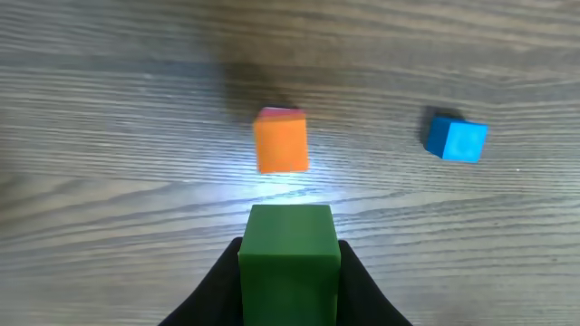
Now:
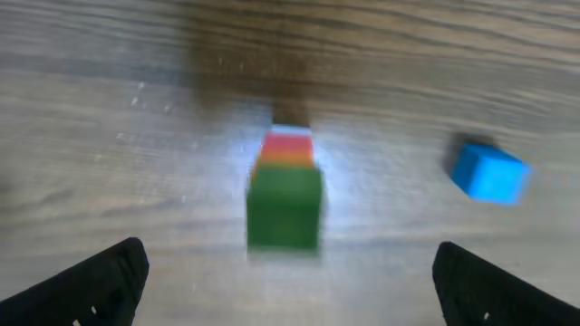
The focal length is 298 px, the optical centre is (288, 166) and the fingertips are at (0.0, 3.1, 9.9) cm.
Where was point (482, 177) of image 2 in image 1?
[454, 139]
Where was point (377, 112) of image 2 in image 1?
[355, 91]
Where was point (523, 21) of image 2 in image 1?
[468, 8]
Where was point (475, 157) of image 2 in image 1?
[445, 125]
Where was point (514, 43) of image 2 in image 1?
[463, 26]
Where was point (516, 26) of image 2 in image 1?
[463, 12]
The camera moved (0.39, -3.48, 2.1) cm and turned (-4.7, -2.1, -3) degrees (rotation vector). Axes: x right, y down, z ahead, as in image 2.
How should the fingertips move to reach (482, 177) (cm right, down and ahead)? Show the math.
Match in image 1: (454, 139)
Lens distortion: small
Without the rotation = (454, 139) rotated by (4.7, 2.1, 3) degrees = (472, 123)
Disparity in y = 123 - 177 = -54 px
Pixels from centre = 123 - 166 = -43 px
Depth = (focal length * move down - pixels from centre * move ahead) / disparity = (298 * (-3.48) - (-43) * 2.1) / (-54) = (-1037.04 - (-90.3)) / (-54) = -946.74 / (-54) = 17.5 cm
Right of the camera ≈ 11.5 cm
Down from the camera ≈ 0.7 cm
Offset = (right, down, depth) - fingertips = (11.5, 0.7, 17.5) - (0.0, 3.1, 9.9) = (11.5, -2.4, 7.6) cm
Between the fingers? no
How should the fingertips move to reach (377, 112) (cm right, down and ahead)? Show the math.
Match in image 1: (355, 91)
Lens distortion: small
Without the rotation = (355, 91) rotated by (4.7, 2.1, 3) degrees = (373, 68)
Disparity in y = 68 - 112 = -44 px
Pixels from centre = 68 - 166 = -98 px
Depth = (focal length * move down - pixels from centre * move ahead) / disparity = (298 * (-3.48) - (-98) * 2.1) / (-44) = (-1037.04 - (-205.8)) / (-44) = -831.24 / (-44) = 18.9 cm
Right of the camera = (x - centre x) * depth / focal length = (377 - 288) * 18.9 / 298 = 5.6 cm
Down from the camera = (y - centre y) * depth / focal length = (112 - 166) * 18.9 / 298 = -3.4 cm
Offset = (right, down, depth) - fingertips = (5.6, -3.4, 18.9) - (0.0, 3.1, 9.9) = (5.6, -6.5, 9.0) cm
Between the fingers? no
